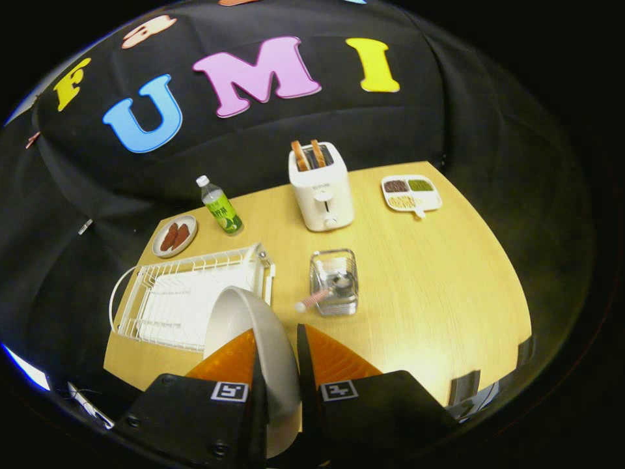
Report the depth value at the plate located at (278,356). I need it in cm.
Approximately 9.6 centimeters.
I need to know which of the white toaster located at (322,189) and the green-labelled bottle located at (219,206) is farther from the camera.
The green-labelled bottle is farther.
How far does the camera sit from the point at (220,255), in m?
Approximately 0.460 meters.
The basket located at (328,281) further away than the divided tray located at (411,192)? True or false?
false
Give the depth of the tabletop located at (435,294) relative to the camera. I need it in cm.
34.0 centimeters.
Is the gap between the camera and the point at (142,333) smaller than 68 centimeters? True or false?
true
